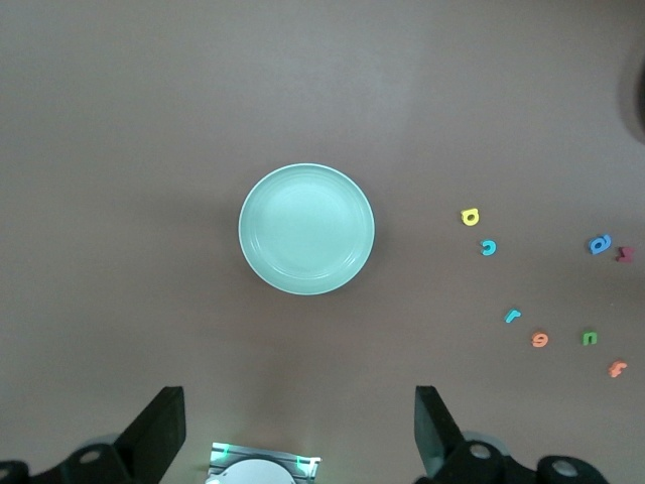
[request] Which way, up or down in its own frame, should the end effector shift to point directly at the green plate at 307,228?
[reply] up
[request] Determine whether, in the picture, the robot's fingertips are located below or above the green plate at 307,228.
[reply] below
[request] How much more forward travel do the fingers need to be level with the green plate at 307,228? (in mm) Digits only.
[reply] 434
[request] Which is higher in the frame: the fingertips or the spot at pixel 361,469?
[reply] the fingertips
